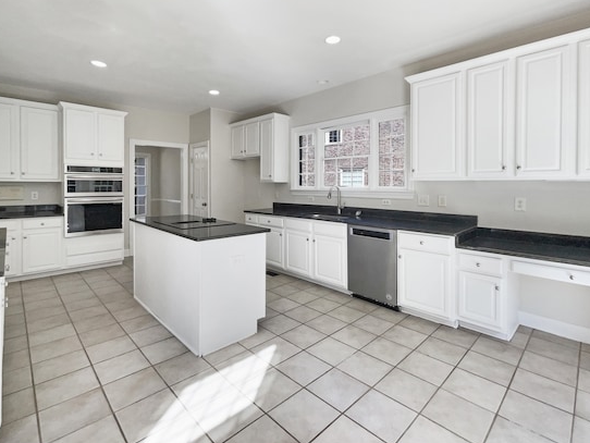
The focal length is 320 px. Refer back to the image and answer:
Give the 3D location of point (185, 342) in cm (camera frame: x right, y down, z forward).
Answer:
(-86, 95, 249)

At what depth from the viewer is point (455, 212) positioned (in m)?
3.19

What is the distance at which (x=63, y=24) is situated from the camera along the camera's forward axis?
8.88 ft

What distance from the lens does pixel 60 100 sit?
471 centimetres

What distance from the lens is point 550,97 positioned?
2.37 metres

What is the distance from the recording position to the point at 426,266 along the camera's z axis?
2.85 metres

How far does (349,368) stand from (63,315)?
2.77 m

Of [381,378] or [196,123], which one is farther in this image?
[196,123]

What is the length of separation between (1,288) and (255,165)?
14.4ft

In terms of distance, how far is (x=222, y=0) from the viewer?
236 cm

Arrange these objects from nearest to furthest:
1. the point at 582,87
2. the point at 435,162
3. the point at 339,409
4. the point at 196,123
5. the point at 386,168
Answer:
the point at 339,409
the point at 582,87
the point at 435,162
the point at 386,168
the point at 196,123

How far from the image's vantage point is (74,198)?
4372mm

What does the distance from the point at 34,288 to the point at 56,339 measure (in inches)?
68.0

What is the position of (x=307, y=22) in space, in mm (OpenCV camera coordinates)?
(104, -1628, 2653)

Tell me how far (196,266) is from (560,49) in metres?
3.06

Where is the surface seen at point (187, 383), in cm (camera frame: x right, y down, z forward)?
(-68, 103, 201)

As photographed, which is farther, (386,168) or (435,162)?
(386,168)

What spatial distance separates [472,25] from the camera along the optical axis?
2681mm

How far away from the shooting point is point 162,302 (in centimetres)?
282

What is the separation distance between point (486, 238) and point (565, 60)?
4.74ft

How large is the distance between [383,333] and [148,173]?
7.03 meters

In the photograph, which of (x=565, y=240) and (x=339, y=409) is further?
(x=565, y=240)

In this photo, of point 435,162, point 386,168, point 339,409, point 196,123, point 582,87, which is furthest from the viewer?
point 196,123
